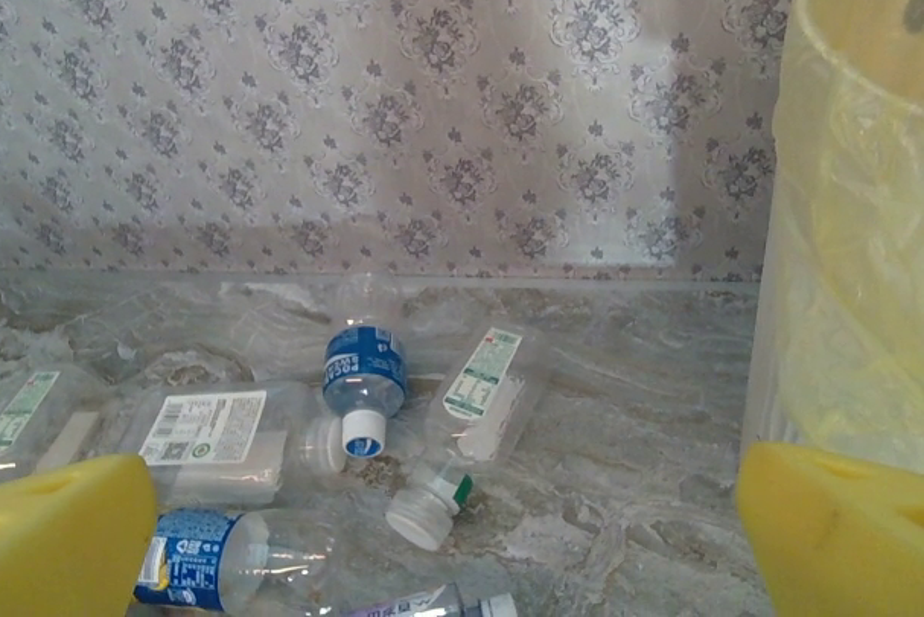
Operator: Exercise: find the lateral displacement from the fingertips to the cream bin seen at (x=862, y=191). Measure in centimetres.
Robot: 12.4 cm to the right
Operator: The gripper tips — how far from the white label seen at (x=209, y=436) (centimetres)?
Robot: about 38.2 cm
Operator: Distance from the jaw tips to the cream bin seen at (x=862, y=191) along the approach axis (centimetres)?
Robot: about 9.4 cm
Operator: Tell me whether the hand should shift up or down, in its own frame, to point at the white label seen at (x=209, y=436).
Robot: down
